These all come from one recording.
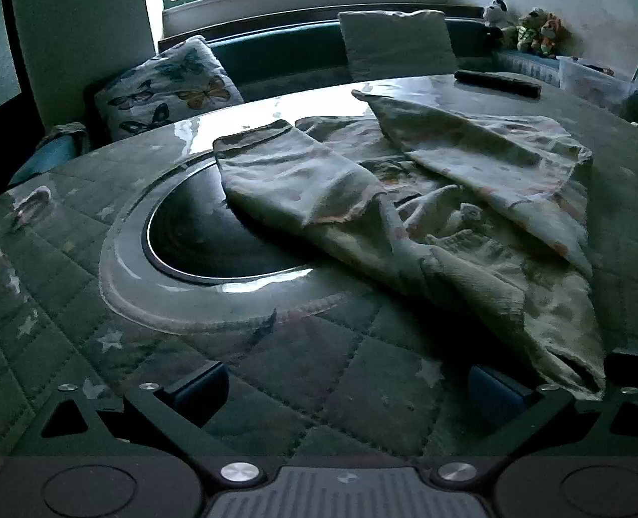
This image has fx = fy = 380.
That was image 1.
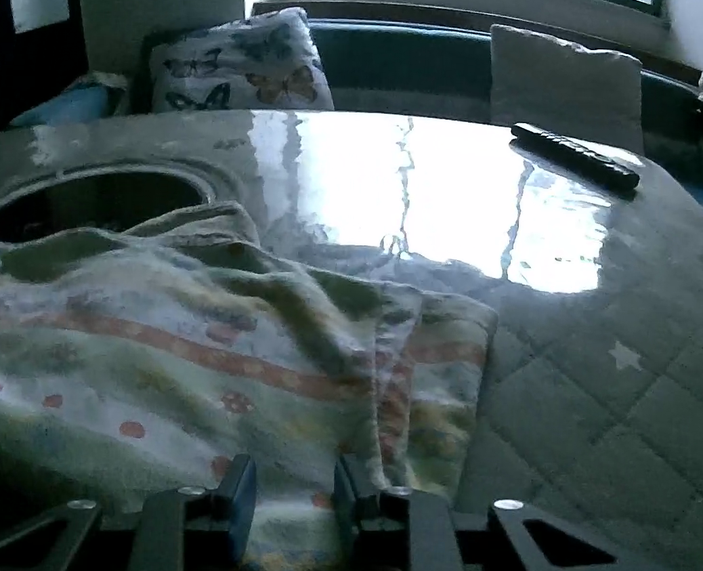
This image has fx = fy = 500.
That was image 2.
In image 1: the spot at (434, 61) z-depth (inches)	67.0
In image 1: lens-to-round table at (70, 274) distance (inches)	11.1
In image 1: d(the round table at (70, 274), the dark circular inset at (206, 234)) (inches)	5.4
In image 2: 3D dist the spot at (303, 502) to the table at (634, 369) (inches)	7.5
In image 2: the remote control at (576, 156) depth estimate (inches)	19.6
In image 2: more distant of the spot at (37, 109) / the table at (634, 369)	spot at (37, 109)
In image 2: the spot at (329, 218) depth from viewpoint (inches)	14.0
